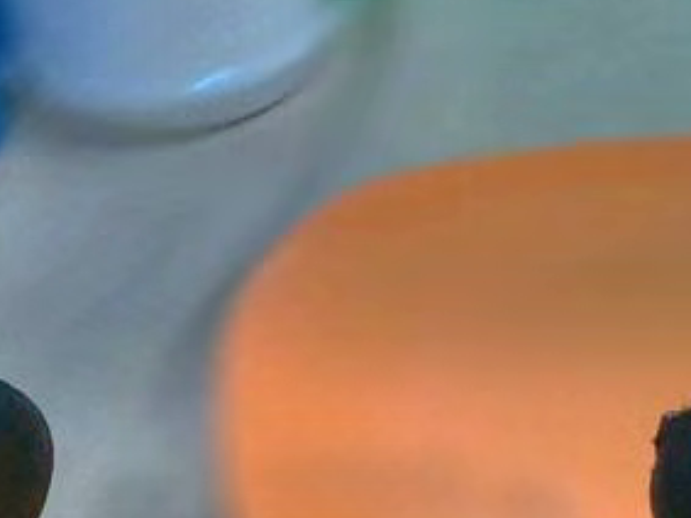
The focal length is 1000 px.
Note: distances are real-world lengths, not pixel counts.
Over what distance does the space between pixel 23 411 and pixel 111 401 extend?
0.143 metres

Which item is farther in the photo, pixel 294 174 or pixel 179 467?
pixel 294 174

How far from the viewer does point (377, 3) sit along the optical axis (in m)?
0.392

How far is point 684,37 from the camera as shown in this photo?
35.8cm

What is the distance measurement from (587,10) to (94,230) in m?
0.200

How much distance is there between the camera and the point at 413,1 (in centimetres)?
39.1

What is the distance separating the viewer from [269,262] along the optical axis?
0.249 meters

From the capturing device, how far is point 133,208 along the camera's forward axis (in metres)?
0.298

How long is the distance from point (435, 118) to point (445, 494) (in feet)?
0.516

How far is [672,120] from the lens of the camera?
316 mm

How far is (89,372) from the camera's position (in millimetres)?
240

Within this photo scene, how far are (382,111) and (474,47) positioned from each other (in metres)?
0.051

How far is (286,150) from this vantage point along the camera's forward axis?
0.317 metres

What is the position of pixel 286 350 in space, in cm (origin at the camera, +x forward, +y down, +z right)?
(22.9, 2.1, -1.4)

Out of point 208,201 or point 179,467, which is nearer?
point 179,467

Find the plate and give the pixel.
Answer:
(509, 426)

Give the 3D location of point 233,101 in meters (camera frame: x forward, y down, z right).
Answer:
(0.317, -0.049, -0.036)
